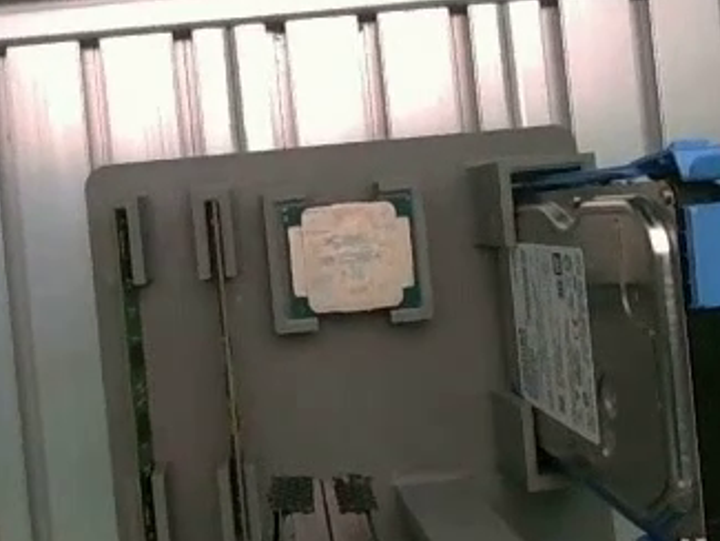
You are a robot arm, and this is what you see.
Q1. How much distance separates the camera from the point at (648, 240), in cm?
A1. 23.8cm

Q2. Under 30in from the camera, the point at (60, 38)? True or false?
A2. true

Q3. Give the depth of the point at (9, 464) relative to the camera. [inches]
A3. 14.1in

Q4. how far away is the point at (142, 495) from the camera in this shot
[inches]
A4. 13.4in

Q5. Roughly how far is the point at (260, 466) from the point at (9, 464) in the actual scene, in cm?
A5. 10.6cm

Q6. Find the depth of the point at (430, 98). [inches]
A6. 14.8in

